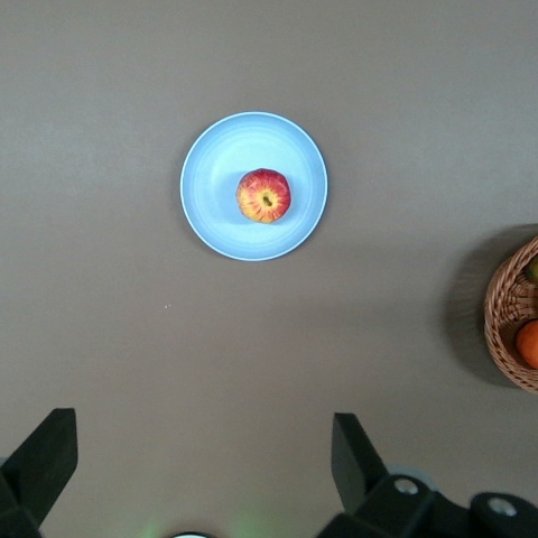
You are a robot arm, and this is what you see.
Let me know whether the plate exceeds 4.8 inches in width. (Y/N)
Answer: Y
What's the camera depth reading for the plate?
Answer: Looks like 23 inches.
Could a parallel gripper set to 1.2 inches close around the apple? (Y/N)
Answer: N
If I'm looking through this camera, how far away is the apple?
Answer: That's 22 inches.
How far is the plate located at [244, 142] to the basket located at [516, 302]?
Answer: approx 18 inches
